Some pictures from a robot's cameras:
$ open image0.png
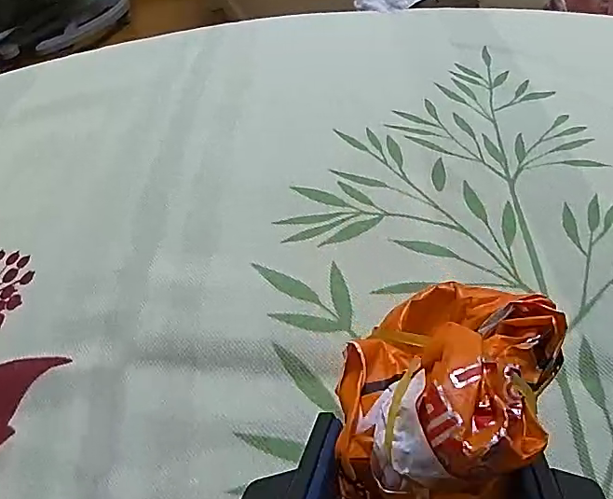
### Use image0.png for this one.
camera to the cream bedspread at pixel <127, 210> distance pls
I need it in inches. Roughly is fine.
8 inches

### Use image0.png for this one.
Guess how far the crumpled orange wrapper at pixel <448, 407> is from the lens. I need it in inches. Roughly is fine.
3 inches

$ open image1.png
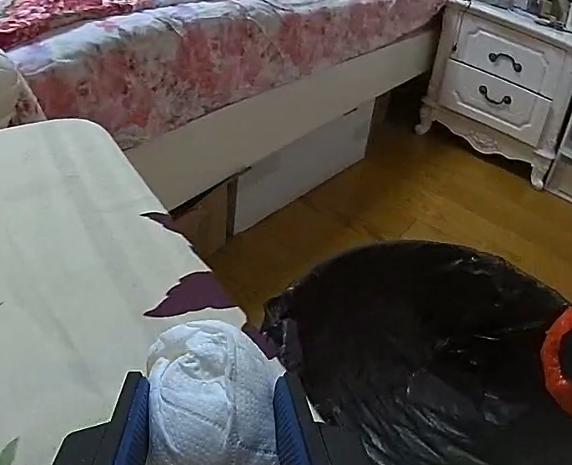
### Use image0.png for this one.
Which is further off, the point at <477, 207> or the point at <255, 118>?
the point at <255, 118>

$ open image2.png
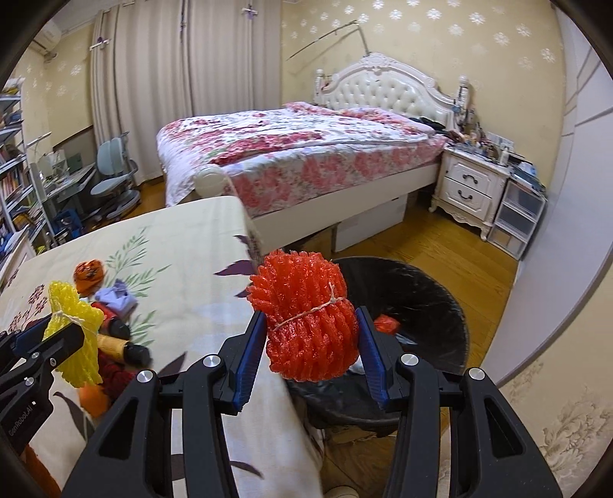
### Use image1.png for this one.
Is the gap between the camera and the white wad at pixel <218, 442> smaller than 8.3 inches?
yes

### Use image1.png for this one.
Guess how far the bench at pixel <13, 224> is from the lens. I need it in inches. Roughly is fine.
10 inches

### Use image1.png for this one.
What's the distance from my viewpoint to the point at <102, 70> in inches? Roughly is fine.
26 inches

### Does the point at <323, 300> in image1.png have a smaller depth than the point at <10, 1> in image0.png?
yes

